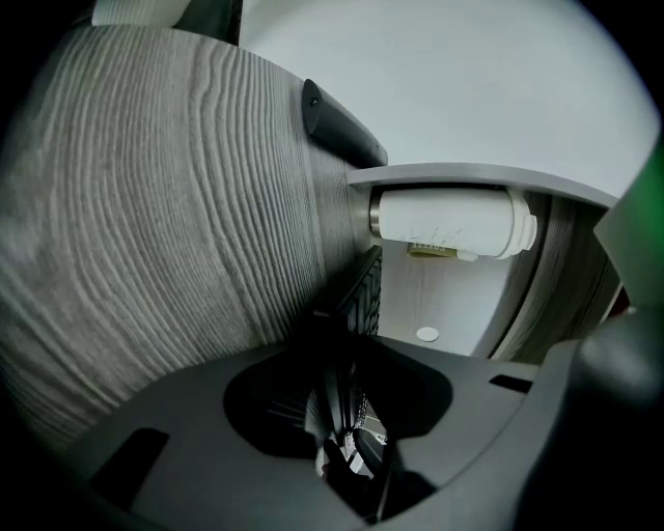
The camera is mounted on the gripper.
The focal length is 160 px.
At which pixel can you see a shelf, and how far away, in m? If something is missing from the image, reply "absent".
column 468, row 173, 0.09m
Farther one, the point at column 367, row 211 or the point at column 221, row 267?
point at column 367, row 211
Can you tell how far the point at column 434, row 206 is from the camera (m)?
0.15
